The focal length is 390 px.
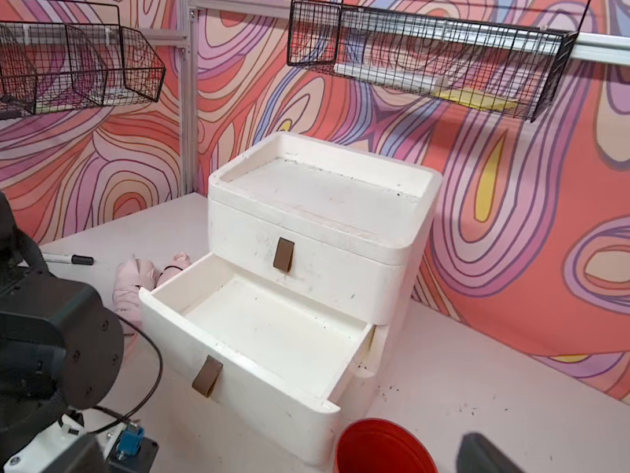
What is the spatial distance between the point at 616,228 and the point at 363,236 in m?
0.44

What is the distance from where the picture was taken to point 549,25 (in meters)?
0.60

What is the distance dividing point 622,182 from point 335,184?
0.42m

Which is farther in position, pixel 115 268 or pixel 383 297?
pixel 115 268

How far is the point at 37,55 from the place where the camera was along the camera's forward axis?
26.46 inches

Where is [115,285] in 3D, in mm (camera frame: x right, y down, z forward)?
(-344, 77, 639)

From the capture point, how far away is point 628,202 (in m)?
0.60

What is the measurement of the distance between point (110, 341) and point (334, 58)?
0.62 metres

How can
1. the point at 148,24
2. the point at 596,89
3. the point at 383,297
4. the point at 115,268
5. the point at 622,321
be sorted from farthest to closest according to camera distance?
the point at 148,24, the point at 115,268, the point at 622,321, the point at 596,89, the point at 383,297

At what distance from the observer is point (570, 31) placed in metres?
0.55

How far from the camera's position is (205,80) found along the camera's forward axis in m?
0.98

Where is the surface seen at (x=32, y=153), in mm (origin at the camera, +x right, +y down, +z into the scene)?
(-578, -157, 746)

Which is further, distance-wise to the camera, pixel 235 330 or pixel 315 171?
pixel 315 171

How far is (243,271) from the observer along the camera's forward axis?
0.60 meters

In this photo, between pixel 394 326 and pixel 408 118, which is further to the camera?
pixel 408 118

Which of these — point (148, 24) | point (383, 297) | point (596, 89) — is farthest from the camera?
point (148, 24)

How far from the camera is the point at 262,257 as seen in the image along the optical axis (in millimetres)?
501

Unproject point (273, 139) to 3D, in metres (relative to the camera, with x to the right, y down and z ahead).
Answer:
(-0.071, -0.147, 0.624)

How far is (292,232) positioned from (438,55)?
0.43 metres

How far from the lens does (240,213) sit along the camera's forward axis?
0.50 meters

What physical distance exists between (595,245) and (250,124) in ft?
2.38

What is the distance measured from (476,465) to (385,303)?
0.37m

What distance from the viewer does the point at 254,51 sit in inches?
34.76
